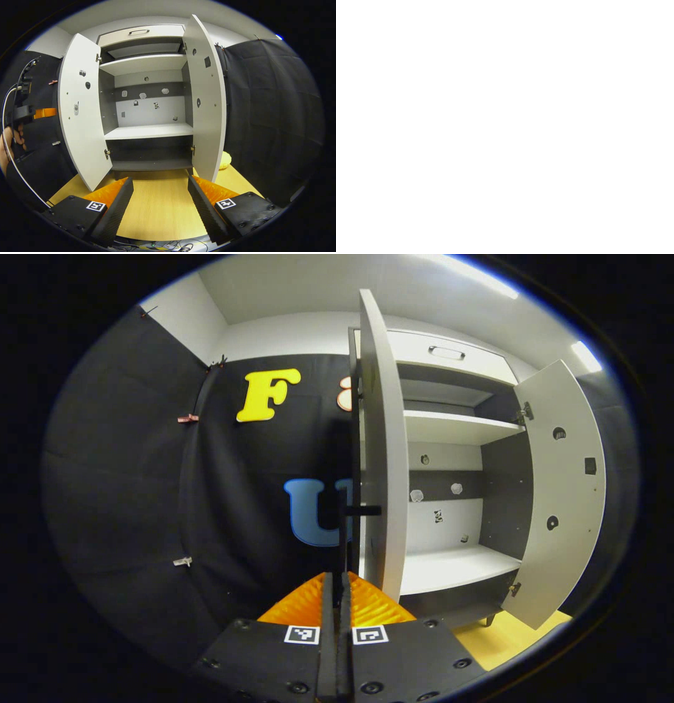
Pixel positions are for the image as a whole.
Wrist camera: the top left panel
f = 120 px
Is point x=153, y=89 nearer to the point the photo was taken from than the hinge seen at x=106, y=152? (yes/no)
No
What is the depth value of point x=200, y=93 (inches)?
~14.8 inches
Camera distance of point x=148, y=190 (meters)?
~0.477 meters
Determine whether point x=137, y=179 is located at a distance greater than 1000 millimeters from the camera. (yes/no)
No
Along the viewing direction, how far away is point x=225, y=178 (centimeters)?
~54.2 centimeters
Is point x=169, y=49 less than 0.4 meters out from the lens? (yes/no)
No
